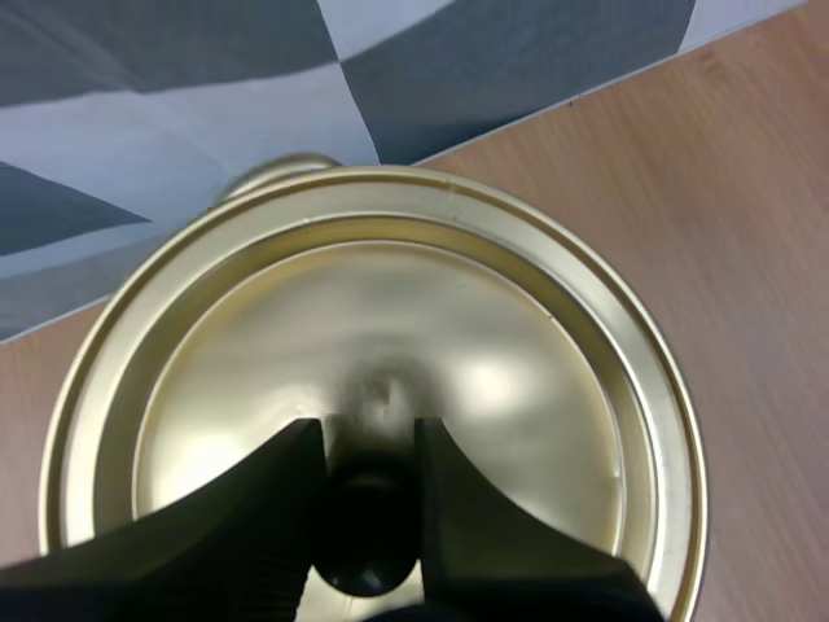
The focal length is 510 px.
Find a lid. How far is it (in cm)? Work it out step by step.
Pixel: (381, 297)
Opposite edges: (85, 344), (690, 409)
Apparent size = √((690 − 85)² + (409 − 344)²) = 608 px
True size ≈ 16.9 cm
Depth = focal length × true size / apparent size = 510 × 16.9 / 608 = 14.2 cm
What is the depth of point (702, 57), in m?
0.250
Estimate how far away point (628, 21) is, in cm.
23.1
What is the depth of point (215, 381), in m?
0.150
